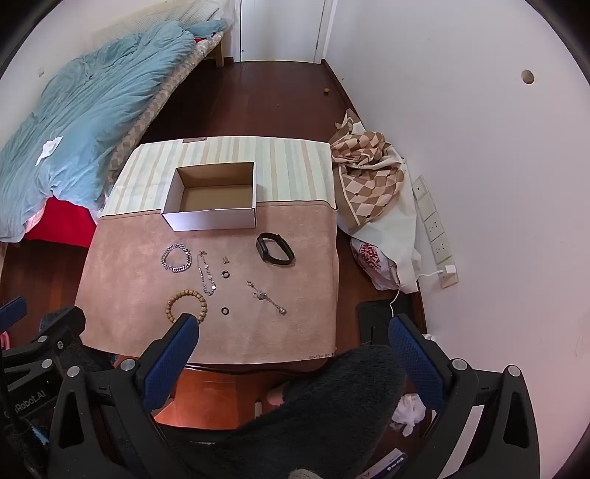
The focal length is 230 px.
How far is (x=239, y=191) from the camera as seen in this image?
48.8cm

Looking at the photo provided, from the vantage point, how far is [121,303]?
1.170ft

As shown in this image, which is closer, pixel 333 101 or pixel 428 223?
pixel 428 223

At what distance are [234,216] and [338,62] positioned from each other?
201.0cm

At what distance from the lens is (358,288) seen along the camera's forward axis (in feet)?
2.899

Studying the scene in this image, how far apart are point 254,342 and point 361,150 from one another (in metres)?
0.828

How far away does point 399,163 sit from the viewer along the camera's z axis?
775mm

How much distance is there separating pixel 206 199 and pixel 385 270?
626 mm

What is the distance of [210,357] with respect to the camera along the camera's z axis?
0.345 m

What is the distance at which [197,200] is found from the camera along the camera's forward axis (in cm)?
46.8

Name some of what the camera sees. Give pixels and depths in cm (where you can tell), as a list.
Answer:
- empty white cardboard box (210, 218): 40.6 cm
- thin charm chain (205, 272)
- silver chain bracelet (176, 257)
- black smart band (274, 249)
- power strip (435, 228): 72.1 cm
- thin pendant chain (266, 298)

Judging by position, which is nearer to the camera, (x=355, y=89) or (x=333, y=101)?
(x=355, y=89)

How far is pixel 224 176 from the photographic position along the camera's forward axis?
1.520ft

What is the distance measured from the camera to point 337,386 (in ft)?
1.061

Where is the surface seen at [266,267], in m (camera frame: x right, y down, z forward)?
(-0.050, 0.032, 0.425)

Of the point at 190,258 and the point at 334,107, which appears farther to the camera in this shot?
the point at 334,107

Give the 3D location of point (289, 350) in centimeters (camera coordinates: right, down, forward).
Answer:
(-0.7, 17.2, 36.7)

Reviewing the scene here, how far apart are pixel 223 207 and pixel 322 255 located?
0.761 ft
